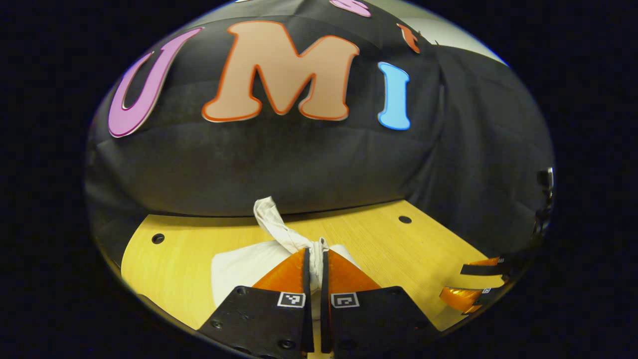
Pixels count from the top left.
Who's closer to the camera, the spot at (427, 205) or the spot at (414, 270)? the spot at (414, 270)
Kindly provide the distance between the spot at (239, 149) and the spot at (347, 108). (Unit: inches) 10.4 inches
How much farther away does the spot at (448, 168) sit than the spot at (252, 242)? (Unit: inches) 7.1 inches
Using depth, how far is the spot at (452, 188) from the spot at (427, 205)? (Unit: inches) 6.8 inches
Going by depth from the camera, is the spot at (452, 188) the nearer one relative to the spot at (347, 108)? nope
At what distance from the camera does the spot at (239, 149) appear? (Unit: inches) 11.2 inches
